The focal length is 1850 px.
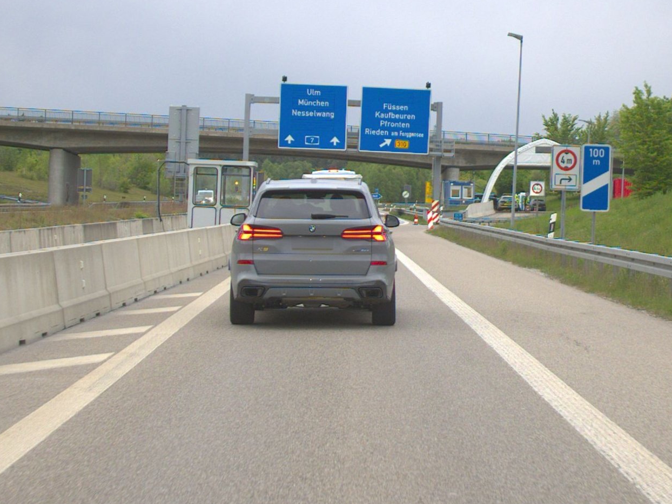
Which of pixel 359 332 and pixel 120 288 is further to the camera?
pixel 120 288

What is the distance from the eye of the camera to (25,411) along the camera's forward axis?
520 inches

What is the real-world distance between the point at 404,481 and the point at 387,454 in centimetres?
104

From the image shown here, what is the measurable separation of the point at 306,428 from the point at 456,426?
1.04 metres

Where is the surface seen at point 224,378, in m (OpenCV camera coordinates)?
(-0.94, 1.07, 15.76)

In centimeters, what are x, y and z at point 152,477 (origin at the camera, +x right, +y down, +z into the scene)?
(-100, 122, 1011)

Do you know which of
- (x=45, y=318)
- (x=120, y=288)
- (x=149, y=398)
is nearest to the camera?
(x=149, y=398)

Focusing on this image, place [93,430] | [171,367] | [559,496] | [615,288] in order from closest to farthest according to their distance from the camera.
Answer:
1. [559,496]
2. [93,430]
3. [171,367]
4. [615,288]

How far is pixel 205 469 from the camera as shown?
412 inches

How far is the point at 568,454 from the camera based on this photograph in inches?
442

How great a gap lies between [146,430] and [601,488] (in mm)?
3578

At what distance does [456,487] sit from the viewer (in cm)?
989

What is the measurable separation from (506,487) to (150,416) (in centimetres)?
383

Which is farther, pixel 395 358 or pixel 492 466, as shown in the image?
pixel 395 358

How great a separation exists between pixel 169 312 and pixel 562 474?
14.4m

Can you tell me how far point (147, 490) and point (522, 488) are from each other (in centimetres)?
200

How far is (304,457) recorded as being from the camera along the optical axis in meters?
11.0

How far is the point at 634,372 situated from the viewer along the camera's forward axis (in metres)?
16.7

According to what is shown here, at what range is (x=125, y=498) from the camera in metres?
9.47

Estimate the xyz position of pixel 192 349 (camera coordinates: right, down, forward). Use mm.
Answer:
(-1454, 975, 18720)

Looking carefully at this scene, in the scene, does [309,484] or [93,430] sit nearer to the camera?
[309,484]

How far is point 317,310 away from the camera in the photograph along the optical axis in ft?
69.7

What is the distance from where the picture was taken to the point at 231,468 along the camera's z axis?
10.5 m
